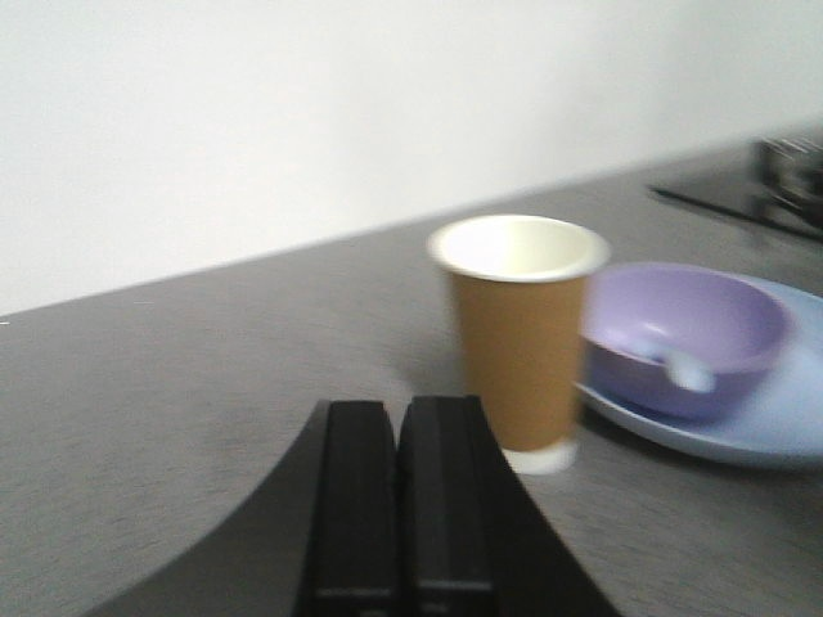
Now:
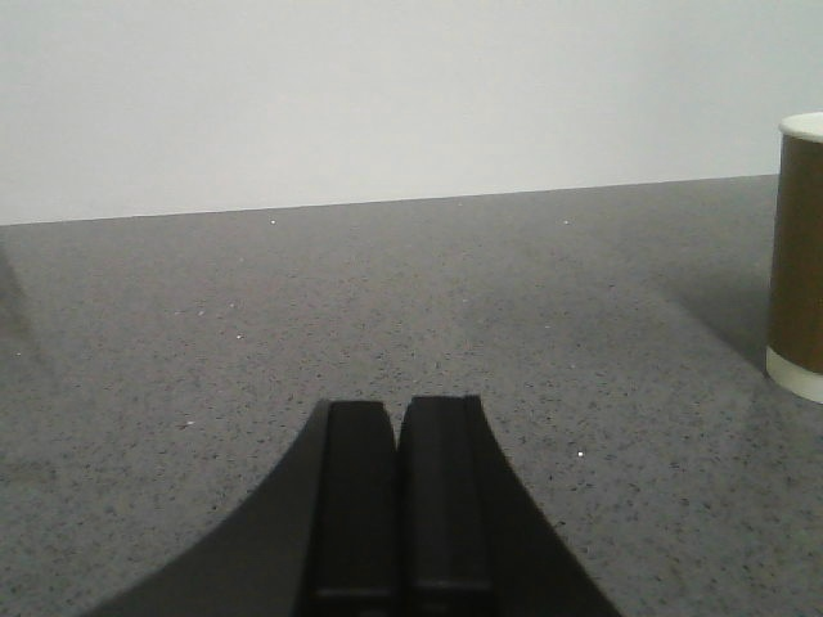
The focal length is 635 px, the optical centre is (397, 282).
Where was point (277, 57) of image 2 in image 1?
out of view
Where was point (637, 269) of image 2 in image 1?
[363, 342]
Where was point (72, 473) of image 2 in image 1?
out of view
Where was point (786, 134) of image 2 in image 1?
[439, 256]
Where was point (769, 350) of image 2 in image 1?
hidden
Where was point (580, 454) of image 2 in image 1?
hidden
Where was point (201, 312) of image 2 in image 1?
out of view
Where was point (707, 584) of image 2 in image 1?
out of view
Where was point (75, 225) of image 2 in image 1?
out of view
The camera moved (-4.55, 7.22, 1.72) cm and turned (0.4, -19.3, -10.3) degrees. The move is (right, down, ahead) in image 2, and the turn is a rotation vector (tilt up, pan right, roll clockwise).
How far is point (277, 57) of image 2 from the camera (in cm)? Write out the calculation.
In image 1: out of view, so can't triangulate
Depth ≈ 63.7 cm
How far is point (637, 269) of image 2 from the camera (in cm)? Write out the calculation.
In image 1: (363, 342)
Lens distortion: small
With the camera's turn undone = (363, 342) rotated by (-0.4, 19.3, 10.3) degrees = (569, 361)
Parallax in y = 361 - 269 = 92 px
Pixels from centre = 361 - 282 = 79 px
Depth = (focal length × move down - pixels from centre × move ahead) / parallax = (635 × 7.22 - 79 × 1.72) / 92 = (4584.7 - 135.88) / 92 = 4448.82 / 92 = 48.4 cm
